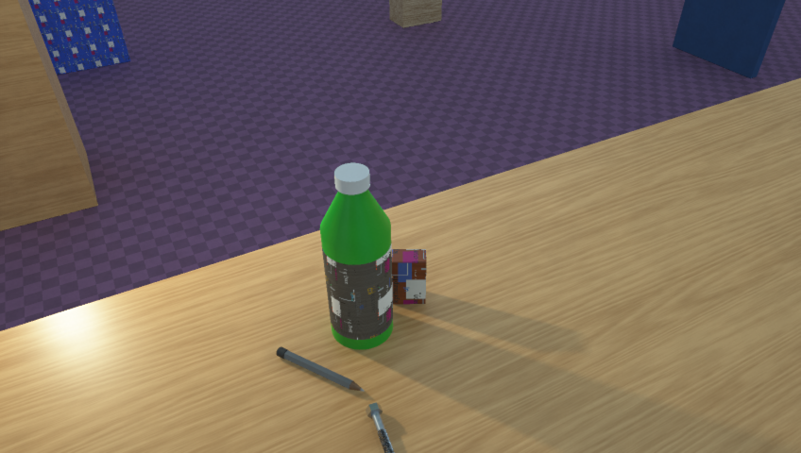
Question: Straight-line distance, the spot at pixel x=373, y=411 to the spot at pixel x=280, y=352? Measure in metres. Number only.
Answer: 0.117

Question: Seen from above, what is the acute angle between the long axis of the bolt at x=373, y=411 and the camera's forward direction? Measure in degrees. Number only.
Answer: 19

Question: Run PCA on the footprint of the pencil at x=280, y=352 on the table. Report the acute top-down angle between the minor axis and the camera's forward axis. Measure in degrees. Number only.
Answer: 29

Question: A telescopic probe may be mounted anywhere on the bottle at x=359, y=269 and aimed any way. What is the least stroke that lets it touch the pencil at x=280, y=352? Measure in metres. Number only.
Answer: 0.035

